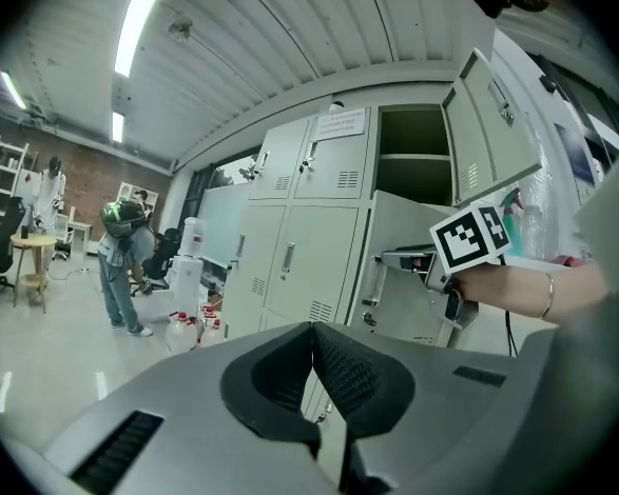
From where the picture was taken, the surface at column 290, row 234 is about 59.6 centimetres away.
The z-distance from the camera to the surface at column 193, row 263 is 167.3 centimetres.
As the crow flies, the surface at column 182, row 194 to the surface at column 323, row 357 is 473.5 centimetres.
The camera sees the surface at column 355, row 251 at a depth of 46.5 centimetres.
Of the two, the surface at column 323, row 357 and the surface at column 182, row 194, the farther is the surface at column 182, row 194.
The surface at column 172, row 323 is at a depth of 103.8 centimetres.
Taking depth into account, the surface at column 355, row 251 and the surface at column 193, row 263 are 196.0 centimetres apart.
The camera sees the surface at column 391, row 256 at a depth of 26.1 centimetres.
